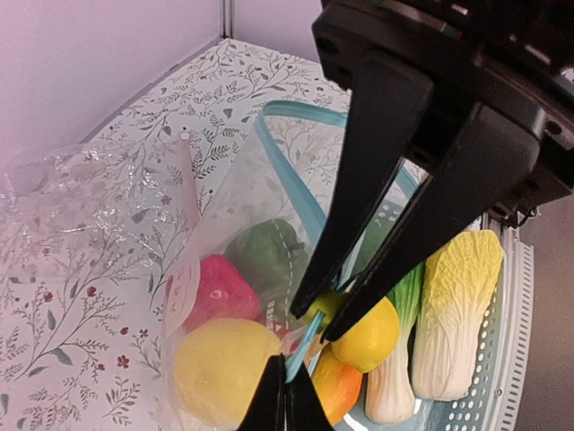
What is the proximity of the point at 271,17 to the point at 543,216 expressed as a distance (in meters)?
0.803

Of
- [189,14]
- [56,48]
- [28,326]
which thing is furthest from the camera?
[189,14]

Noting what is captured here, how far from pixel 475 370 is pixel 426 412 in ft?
0.263

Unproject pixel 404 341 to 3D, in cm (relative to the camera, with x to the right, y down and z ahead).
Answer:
(13.2, 14.3, 29.9)

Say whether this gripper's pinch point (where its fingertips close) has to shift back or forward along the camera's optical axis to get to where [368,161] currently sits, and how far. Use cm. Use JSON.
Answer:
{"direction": "back", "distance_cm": 1.9}

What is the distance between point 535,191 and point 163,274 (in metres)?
0.388

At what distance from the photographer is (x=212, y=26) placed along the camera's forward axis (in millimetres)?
706

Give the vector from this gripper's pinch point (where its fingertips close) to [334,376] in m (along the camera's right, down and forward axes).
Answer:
(0.049, 0.109, 0.173)

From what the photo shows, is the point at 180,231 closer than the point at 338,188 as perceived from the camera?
No

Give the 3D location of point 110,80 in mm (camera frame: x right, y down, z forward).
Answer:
(-344, -260, 502)

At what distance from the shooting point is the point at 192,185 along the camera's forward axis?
0.449 m

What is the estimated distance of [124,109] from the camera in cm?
54.5

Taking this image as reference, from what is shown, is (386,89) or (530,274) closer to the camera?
(386,89)

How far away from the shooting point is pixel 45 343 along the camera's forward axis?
29.3 cm

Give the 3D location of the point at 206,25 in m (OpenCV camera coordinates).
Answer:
(-0.203, -0.487, 0.684)

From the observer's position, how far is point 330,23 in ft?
0.237

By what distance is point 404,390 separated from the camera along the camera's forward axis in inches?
10.40

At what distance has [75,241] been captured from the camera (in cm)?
37.8

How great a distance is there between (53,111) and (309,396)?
577 mm

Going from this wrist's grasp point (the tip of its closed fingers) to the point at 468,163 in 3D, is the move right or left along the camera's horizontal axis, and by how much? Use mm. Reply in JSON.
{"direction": "right", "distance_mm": 44}

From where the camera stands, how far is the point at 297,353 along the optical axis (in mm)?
88

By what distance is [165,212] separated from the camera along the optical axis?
421 mm

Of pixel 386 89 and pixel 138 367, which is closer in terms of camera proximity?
pixel 386 89

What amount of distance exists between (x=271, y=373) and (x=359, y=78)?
8.3 centimetres

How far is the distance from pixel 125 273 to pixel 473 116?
1.349 feet

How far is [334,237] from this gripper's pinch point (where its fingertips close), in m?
0.048

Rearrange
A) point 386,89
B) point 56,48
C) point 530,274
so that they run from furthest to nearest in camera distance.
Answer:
1. point 530,274
2. point 56,48
3. point 386,89
